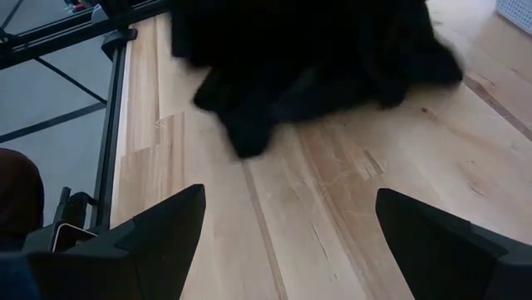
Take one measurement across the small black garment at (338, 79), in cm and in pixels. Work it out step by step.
True size ≈ 27.9 cm
Endpoints: (205, 79), (461, 79)
Size in pixels = 461 − 205 = 256 px
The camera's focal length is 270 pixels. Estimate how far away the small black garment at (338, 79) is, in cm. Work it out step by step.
Distance = focal length × true size ÷ size in pixels = 270 × 27.9 ÷ 256 = 29.4 cm
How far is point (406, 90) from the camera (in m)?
0.269
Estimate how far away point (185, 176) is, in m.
0.264
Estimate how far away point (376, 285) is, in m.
0.181
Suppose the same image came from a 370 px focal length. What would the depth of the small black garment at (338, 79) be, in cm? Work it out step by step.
Distance = focal length × true size ÷ size in pixels = 370 × 27.9 ÷ 256 = 40.3 cm
